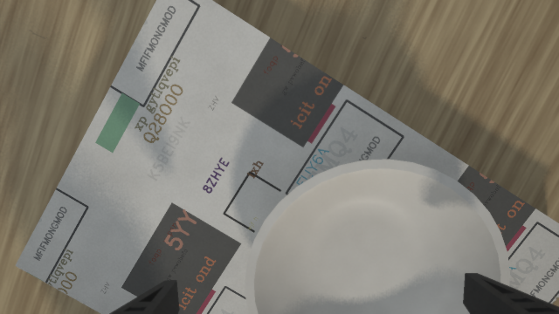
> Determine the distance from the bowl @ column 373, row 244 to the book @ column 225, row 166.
The Euclidean distance from the bowl @ column 373, row 244 to the book @ column 225, row 166 measures 0.064 metres.
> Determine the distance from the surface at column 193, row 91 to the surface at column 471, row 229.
The Euclidean distance from the surface at column 193, row 91 to the surface at column 471, row 229 measures 0.109 metres.
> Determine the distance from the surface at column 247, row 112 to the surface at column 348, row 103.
The Euclidean distance from the surface at column 247, row 112 to the surface at column 348, row 103 measures 0.038 metres.
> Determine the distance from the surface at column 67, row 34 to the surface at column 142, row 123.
The Euclidean distance from the surface at column 67, row 34 to the surface at column 142, row 123 measures 0.059 metres.
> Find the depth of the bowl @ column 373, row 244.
The camera is separated from the bowl @ column 373, row 244 by 0.145 metres.
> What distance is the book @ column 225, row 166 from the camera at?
From the viewpoint of this photo, the book @ column 225, row 166 is 0.145 metres away.
